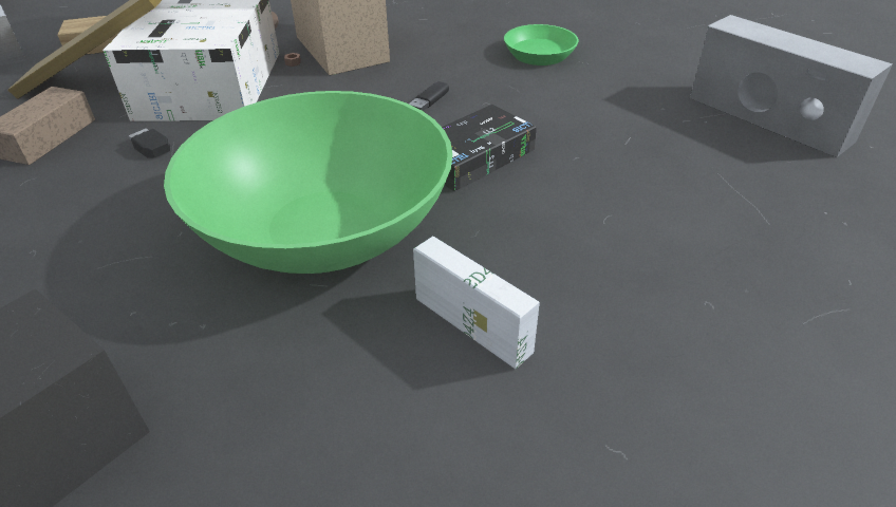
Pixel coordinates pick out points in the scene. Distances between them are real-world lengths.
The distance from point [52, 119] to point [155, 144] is 8.2 cm.
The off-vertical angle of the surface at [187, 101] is 0°.
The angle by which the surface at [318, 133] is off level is 55°.
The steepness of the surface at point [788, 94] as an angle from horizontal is 90°.
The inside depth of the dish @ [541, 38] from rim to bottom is 1.1 cm.
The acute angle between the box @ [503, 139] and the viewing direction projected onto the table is 50°.
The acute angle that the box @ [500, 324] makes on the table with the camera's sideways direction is 44°.
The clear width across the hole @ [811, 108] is 1.6 cm.
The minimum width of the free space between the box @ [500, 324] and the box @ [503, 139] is 9.0 cm.
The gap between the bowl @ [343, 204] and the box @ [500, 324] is 1.2 cm.
